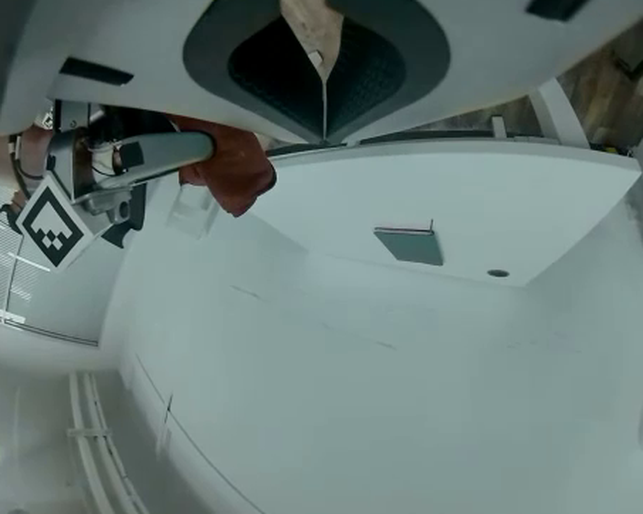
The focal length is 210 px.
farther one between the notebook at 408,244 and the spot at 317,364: The spot at 317,364
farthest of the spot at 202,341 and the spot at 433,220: The spot at 202,341
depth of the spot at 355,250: 82.4 cm
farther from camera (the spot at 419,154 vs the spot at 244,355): The spot at 244,355
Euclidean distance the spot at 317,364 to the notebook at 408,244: 67.4 cm
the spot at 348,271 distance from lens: 97.8 cm
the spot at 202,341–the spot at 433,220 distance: 153.3 cm
